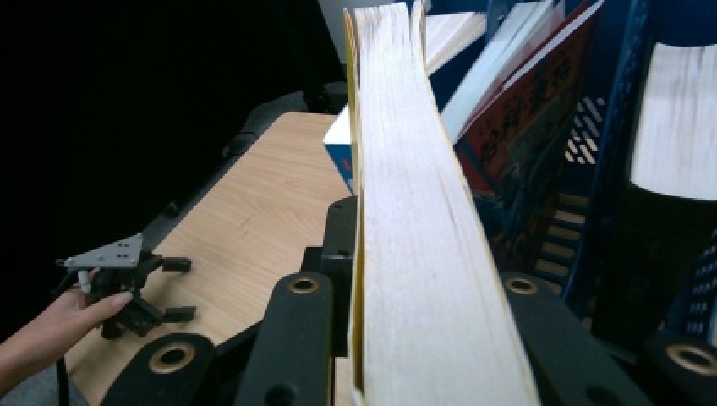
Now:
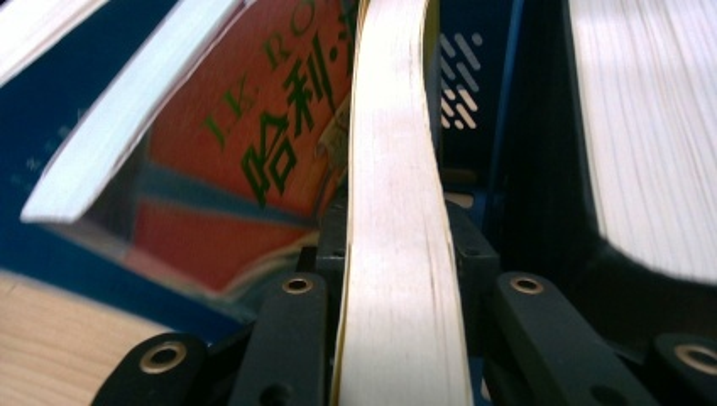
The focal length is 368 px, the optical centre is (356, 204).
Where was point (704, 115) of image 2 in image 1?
[699, 145]
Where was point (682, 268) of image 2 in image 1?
[666, 193]
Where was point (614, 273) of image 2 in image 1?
[641, 197]
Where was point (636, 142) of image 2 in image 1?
[663, 153]
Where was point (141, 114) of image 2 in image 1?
[464, 122]
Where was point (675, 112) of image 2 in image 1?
[686, 143]
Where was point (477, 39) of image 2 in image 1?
[601, 101]
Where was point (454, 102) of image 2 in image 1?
[579, 143]
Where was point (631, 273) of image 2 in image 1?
[647, 195]
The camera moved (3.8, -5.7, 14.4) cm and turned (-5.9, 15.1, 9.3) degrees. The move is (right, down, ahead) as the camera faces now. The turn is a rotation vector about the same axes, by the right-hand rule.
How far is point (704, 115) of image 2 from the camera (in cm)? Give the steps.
In image 1: (699, 145)
Lens distortion: small
Without the rotation = (699, 145) rotated by (5.9, -15.1, -9.3) degrees = (543, 79)
Shift in x = 543 − 704 = -161 px
Pixels from centre = 543 − 356 = 187 px
Depth = (focal length × move right − pixels from centre × move ahead) ÷ shift = (368 × 3.8 − 187 × 14.4) ÷ (-161) = (1398.4 − 2692.8) ÷ (-161) = -1294.4 ÷ (-161) = 8.0 cm
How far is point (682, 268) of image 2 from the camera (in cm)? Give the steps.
In image 1: (666, 193)
Lens distortion: small
Without the rotation = (666, 193) rotated by (5.9, -15.1, -9.3) degrees = (523, 124)
Shift in x = 523 − 682 = -159 px
Pixels from centre = 523 − 356 = 167 px
Depth = (focal length × move right − pixels from centre × move ahead) ÷ shift = (368 × 3.8 − 167 × 14.4) ÷ (-159) = (1398.4 − 2404.8) ÷ (-159) = -1006.4 ÷ (-159) = 6.3 cm
